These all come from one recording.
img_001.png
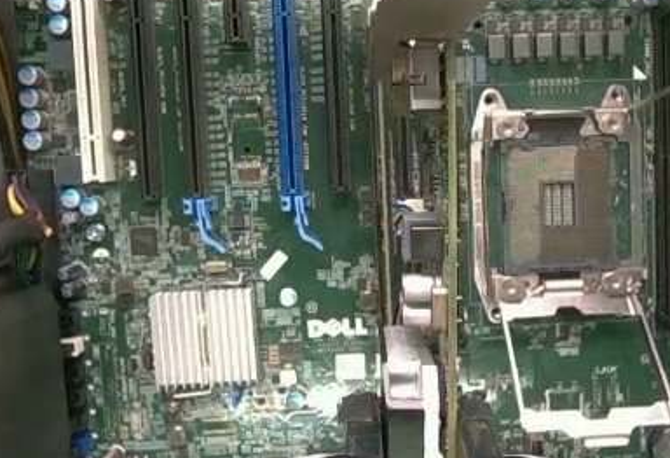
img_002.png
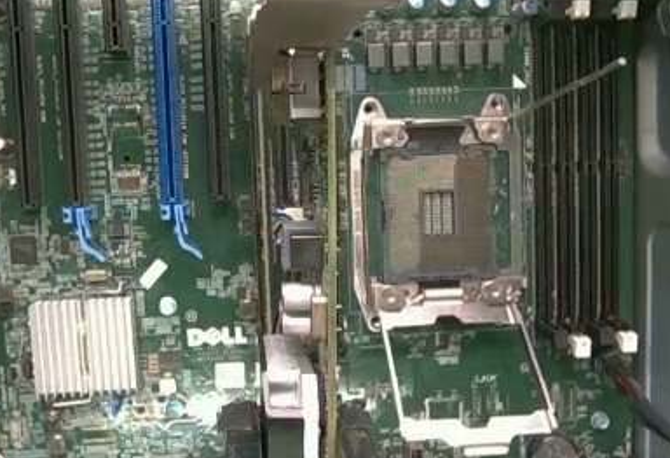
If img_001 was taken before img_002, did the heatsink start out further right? yes
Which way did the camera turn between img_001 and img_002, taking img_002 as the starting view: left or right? left
